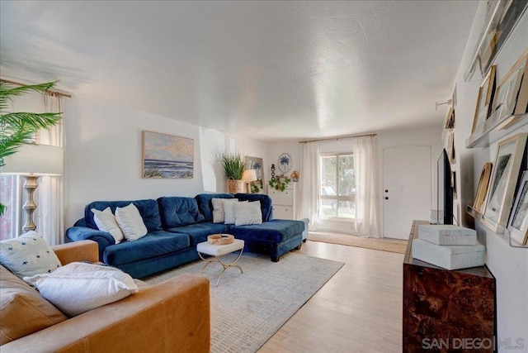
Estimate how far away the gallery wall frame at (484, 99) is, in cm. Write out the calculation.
Edge pixels: (491, 66), (477, 133)
Real size ≈ 33.2 cm
Size in pixels = √((491 - 477)² + (133 - 66)²) = 68 px
Focal length ≈ 240 px
Distance = focal length · real size / size in pixels = 240 · 33.2 / 68 = 117.2 cm
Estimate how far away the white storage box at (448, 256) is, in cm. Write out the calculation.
Edge pixels: (411, 252), (485, 258)
Real size ≈ 37.7 cm
Size in pixels = √((485 - 411)² + (258 - 252)²) = 74 px
Distance = focal length · real size / size in pixels = 240 · 37.7 / 74 = 122.3 cm
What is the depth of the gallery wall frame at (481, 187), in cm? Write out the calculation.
Edge pixels: (488, 161), (476, 212)
Real size ≈ 25.5 cm
Size in pixels = √((488 - 476)² + (212 - 161)²) = 52 px
Distance = focal length · real size / size in pixels = 240 · 25.5 / 52 = 117.7 cm
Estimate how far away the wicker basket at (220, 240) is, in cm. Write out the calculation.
Edge pixels: (207, 239), (234, 239)
Real size ≈ 34.3 cm
Size in pixels = 234 - 207 = 27 px
Distance = focal length · real size / size in pixels = 240 · 34.3 / 27 = 304.9 cm
